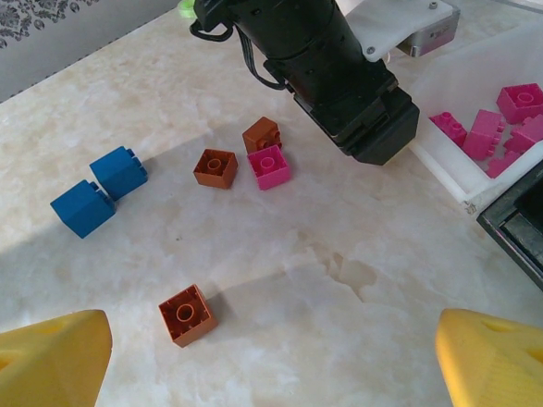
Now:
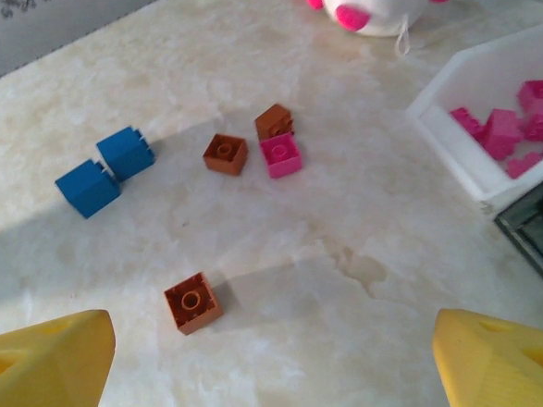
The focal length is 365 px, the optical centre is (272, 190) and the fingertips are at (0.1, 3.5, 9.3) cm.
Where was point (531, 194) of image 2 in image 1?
[510, 192]
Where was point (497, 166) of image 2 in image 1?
[477, 168]
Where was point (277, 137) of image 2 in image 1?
[265, 149]
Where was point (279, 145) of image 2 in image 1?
[267, 157]
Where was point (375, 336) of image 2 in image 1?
[367, 339]
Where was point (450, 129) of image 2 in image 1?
[432, 133]
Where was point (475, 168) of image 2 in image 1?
[456, 170]
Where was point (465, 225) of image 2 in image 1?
[451, 225]
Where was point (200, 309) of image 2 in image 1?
[195, 320]
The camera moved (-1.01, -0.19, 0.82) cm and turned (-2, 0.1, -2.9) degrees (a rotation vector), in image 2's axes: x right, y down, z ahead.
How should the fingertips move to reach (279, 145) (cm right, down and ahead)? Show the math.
Same point in image 1: (267, 157)
Lens distortion: small
Corrected for the turn = (267, 157) rotated by (2, -0.1, 2.9) degrees = (268, 144)
Parallax in x = 268 - 279 = -11 px
Pixels from centre = 268 - 272 = -4 px
Depth = (focal length × move right - pixels from centre × move ahead) / parallax = (365 × (-1.01) - (-4) × 0.82) / (-11) = (-368.65 - (-3.28)) / (-11) = -365.37 / (-11) = 33.2 cm
Right of the camera = (x - centre x) × depth / focal length = (279 - 272) × 33.2 / 365 = 0.6 cm
Down from the camera = (y - centre y) × depth / focal length = (145 - 190) × 33.2 / 365 = -4.1 cm
Offset = (right, down, depth) - fingertips = (0.6, -4.1, 33.2) - (0.1, 3.5, 9.3) = (0.5, -7.6, 23.9) cm
Between the fingers? no
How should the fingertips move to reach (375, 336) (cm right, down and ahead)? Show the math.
Same point in image 1: (367, 339)
Lens distortion: small
Corrected for the turn = (367, 339) rotated by (2, -0.1, 2.9) degrees = (358, 329)
Parallax in x = 358 - 375 = -17 px
Pixels from centre = 358 - 272 = 86 px
Depth = (focal length × move right - pixels from centre × move ahead) / parallax = (365 × (-1.01) - 86 × 0.82) / (-17) = (-368.65 - 70.52) / (-17) = -439.17 / (-17) = 25.8 cm
Right of the camera = (x - centre x) × depth / focal length = (375 - 272) × 25.8 / 365 = 7.3 cm
Down from the camera = (y - centre y) × depth / focal length = (336 - 190) × 25.8 / 365 = 10.3 cm
Offset = (right, down, depth) - fingertips = (7.3, 10.3, 25.8) - (0.1, 3.5, 9.3) = (7.2, 6.8, 16.5) cm
Between the fingers? no
